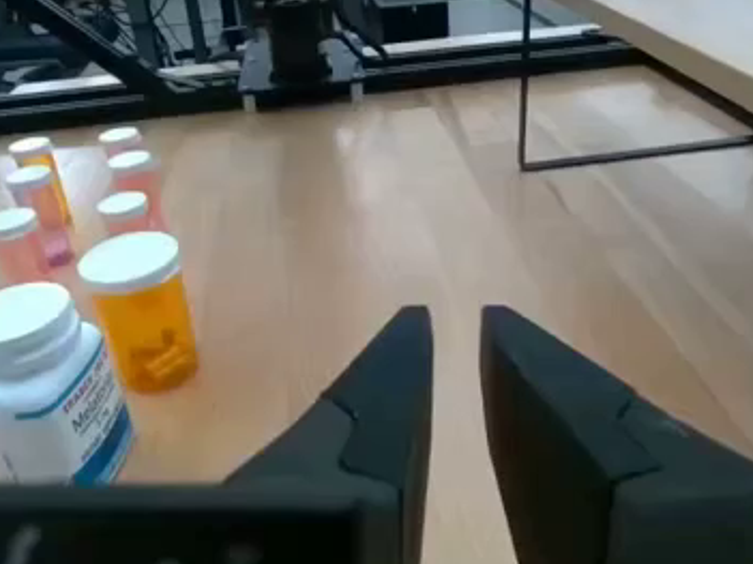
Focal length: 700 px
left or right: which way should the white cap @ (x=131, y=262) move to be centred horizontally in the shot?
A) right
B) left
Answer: A
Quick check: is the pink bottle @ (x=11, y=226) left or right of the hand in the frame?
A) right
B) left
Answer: B
